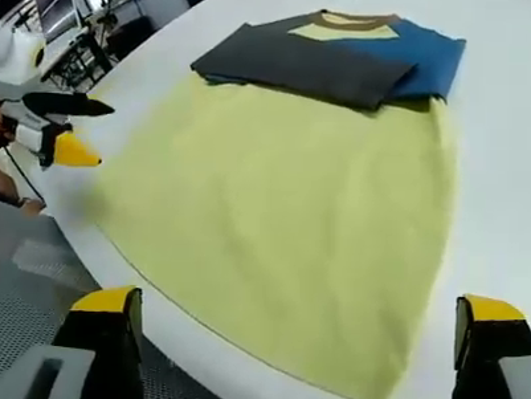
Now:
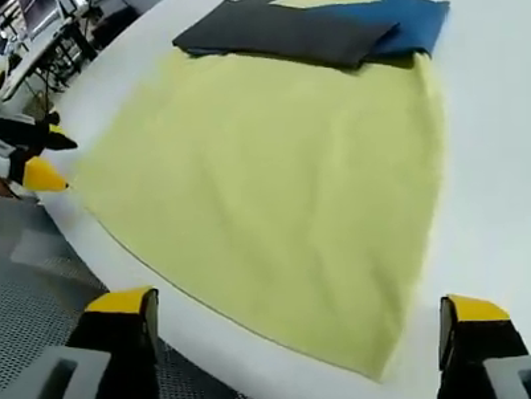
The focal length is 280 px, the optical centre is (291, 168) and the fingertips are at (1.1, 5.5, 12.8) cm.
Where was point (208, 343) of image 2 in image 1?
[218, 367]
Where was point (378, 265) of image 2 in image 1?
[387, 306]
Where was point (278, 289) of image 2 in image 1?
[290, 326]
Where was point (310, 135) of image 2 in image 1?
[326, 176]
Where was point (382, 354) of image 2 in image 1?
[386, 388]
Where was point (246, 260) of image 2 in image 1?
[259, 297]
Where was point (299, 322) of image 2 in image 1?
[307, 352]
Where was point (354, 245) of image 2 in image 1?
[365, 290]
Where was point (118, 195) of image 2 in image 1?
[134, 220]
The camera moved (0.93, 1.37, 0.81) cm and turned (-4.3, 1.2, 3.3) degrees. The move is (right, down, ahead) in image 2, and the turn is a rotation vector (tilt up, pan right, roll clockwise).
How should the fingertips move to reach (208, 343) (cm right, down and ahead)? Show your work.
Match in image 1: (218, 367)
Lens distortion: too large to triangulate
Depth ≈ 14.5 cm
Right of the camera ≈ -5.2 cm
Down from the camera ≈ 11.0 cm
From the fingertips = (right, down, depth) - fingertips = (-5.2, 11.0, 14.5) - (1.1, 5.5, 12.8) = (-6.3, 5.5, 1.7) cm
Between the fingers? no
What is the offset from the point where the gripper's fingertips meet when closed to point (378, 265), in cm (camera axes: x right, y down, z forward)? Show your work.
Match in image 1: (387, 306)
Lens distortion: too large to triangulate
Depth ≈ 15.2 cm
Right of the camera ≈ 5.1 cm
Down from the camera ≈ 5.7 cm
From the fingertips = (right, down, depth) - fingertips = (5.1, 5.7, 15.2) - (1.1, 5.5, 12.8) = (4.0, 0.2, 2.4) cm
Between the fingers? no
